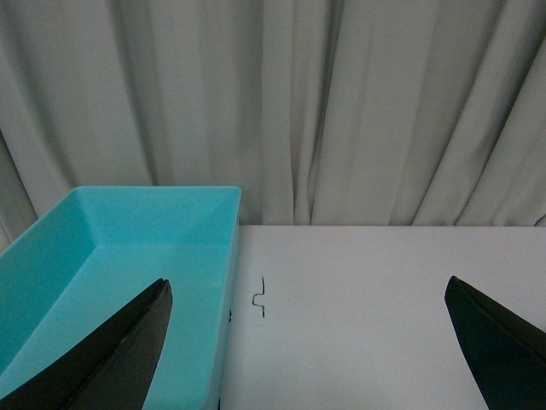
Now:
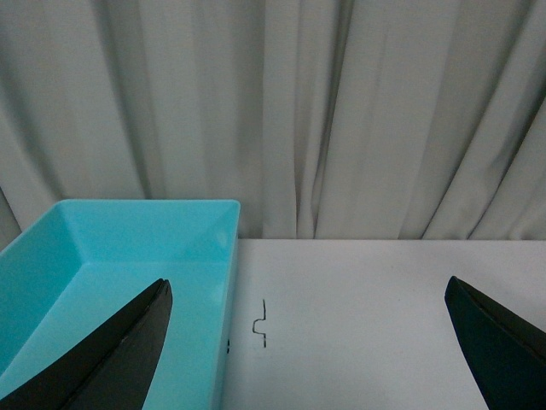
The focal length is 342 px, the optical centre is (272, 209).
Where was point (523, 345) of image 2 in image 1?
on the gripper
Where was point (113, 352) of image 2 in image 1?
on the gripper
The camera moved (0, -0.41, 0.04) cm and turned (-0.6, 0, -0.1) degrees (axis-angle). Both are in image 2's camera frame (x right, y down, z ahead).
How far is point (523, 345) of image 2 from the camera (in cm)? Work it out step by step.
In image 1: it moves with the camera, so can't triangulate
Depth ~ 7.3 cm
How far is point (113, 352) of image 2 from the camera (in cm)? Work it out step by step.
In image 1: it moves with the camera, so can't triangulate
Depth ~ 7.0 cm
